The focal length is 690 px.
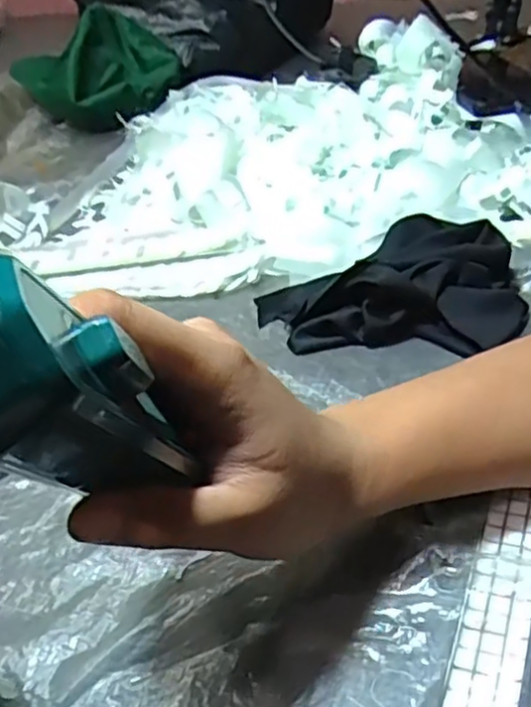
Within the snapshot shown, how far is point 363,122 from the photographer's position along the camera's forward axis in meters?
0.63

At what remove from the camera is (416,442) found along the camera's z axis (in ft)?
0.95

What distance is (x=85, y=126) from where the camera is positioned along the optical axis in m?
0.92

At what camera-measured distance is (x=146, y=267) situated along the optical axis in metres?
0.58

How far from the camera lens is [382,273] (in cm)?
44.4

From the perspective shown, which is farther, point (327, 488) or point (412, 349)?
point (412, 349)

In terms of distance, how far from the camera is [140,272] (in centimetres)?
57.9

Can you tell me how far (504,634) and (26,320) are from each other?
0.22m

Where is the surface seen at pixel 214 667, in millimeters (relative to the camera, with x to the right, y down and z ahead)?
(-22, 133, 280)

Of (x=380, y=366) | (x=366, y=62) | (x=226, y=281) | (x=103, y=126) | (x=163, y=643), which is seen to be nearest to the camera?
(x=163, y=643)

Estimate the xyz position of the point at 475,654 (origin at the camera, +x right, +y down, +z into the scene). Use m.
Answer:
(0.086, 0.124, 0.261)

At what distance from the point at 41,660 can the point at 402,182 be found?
45.1 cm

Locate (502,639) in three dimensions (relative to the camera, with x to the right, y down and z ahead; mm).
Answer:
(99, 119, 264)

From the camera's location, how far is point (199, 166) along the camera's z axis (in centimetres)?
63.9

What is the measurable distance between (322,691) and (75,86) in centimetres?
80.7

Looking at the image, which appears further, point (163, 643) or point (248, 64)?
point (248, 64)

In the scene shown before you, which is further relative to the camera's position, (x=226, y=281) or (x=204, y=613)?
(x=226, y=281)

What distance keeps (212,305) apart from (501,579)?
12.66 inches

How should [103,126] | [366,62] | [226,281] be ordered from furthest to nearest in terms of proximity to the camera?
[103,126] > [366,62] > [226,281]

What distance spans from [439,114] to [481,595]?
46.8 cm

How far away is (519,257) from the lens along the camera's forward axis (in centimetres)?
53.0

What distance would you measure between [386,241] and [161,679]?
37.0 centimetres

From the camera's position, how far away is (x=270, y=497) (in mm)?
237
